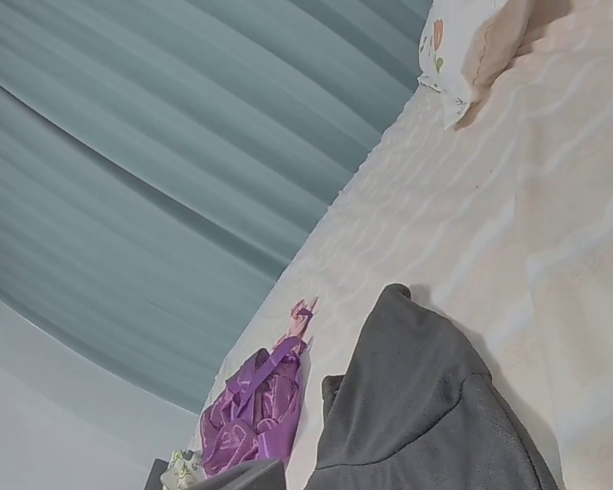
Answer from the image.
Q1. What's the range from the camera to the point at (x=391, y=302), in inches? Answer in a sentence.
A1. From the viewpoint of this photo, the point at (x=391, y=302) is 10.9 inches away.

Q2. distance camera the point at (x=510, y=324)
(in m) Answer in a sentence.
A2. Measured from the camera, the point at (x=510, y=324) is 0.165 metres away.

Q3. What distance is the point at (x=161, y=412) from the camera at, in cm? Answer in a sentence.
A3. The point at (x=161, y=412) appears at a camera distance of 273.5 centimetres.

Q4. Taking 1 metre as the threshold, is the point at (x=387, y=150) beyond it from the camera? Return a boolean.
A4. False

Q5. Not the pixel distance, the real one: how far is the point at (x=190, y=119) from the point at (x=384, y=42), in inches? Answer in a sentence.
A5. distance from the point at (x=190, y=119) to the point at (x=384, y=42) is roughly 34.8 inches

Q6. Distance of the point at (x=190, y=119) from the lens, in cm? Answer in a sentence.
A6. The estimated depth of the point at (x=190, y=119) from the camera is 164.9 centimetres.

